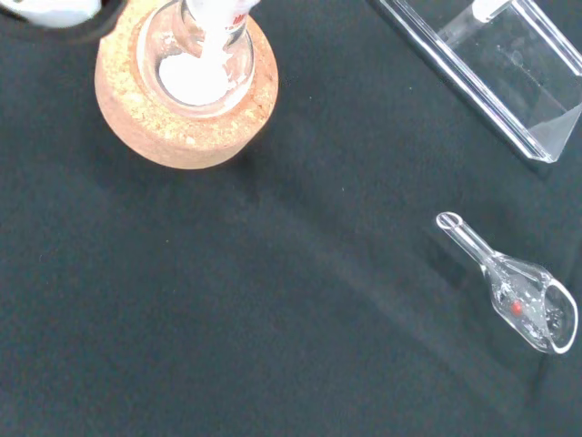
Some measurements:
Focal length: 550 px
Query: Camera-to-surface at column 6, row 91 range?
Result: around 23.6 centimeters
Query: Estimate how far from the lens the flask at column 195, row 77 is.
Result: around 23.3 centimeters
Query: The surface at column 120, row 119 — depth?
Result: around 23.7 centimeters
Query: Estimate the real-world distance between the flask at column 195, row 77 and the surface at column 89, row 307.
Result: around 10.5 centimeters
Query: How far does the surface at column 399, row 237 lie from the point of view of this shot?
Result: around 30.5 centimeters
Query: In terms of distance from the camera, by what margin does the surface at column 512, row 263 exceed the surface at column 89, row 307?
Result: around 7.6 centimeters
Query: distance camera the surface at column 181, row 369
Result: around 24.0 centimeters
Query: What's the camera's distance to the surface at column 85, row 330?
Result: around 22.8 centimeters
